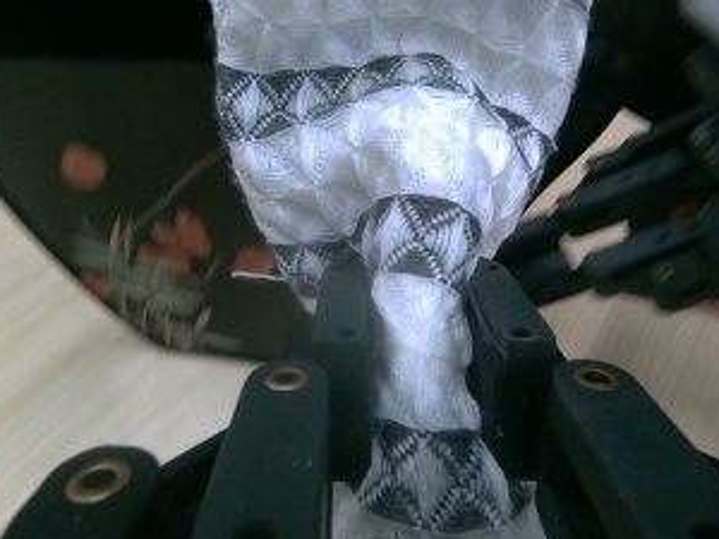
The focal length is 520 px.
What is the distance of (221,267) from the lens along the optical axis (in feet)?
0.70

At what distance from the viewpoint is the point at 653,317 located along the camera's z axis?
325 mm

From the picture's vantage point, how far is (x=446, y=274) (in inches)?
3.01

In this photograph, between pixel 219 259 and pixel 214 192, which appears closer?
pixel 214 192

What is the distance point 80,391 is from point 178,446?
2.17 inches

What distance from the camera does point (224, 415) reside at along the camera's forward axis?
0.25 metres

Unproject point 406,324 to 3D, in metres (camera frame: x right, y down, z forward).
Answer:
(0.007, 0.008, 0.073)

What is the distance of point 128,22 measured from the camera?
0.453 feet

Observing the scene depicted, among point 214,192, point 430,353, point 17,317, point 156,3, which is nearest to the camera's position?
point 430,353

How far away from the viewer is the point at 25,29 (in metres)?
0.14

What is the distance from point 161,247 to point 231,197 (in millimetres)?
42

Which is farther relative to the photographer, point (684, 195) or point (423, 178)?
point (684, 195)

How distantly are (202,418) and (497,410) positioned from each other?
0.21 metres

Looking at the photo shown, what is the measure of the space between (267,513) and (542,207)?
13.62 inches

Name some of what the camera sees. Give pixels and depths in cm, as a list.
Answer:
- cloth (415,216): 7.6 cm
- black tray (92,156): 17.1 cm

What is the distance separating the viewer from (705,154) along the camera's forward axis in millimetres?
196

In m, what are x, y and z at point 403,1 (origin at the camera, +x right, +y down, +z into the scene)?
(0.007, -0.043, 0.082)

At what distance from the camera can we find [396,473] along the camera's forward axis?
71 millimetres
